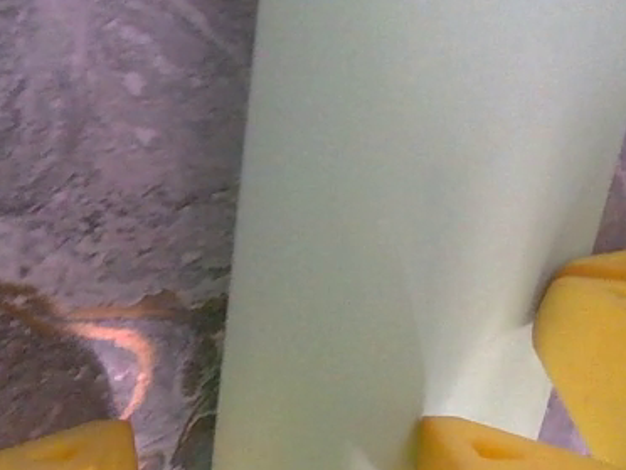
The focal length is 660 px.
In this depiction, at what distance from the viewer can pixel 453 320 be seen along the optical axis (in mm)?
107

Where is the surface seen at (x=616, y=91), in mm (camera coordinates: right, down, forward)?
(57, -27, 126)

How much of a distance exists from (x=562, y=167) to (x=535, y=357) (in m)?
0.041

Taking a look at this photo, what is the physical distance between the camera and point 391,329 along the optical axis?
3.84 inches

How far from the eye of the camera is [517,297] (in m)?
0.124

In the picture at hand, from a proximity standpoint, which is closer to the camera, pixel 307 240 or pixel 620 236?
pixel 307 240

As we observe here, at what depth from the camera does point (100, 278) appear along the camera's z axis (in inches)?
3.44

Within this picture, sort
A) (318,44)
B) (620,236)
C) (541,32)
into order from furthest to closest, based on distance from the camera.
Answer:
(620,236) → (541,32) → (318,44)

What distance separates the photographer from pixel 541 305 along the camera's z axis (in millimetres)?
132

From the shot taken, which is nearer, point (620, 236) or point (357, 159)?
point (357, 159)

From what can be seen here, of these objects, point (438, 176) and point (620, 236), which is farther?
point (620, 236)

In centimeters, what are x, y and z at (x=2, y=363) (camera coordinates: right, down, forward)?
(-4.1, 1.7, 8.5)

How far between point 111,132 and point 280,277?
3.0cm

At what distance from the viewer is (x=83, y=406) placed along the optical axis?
9.3cm

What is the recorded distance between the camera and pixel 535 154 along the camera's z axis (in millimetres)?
114

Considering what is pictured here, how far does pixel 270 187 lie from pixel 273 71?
1.5 centimetres

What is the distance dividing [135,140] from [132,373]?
0.114 ft

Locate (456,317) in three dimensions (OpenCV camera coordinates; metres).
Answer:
(0.023, 0.013, 0.108)

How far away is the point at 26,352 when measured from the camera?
86mm

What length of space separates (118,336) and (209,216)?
21 millimetres

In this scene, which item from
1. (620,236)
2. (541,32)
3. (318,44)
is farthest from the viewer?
(620,236)

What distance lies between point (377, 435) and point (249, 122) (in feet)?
0.166

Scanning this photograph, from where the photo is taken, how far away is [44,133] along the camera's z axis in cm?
7.7
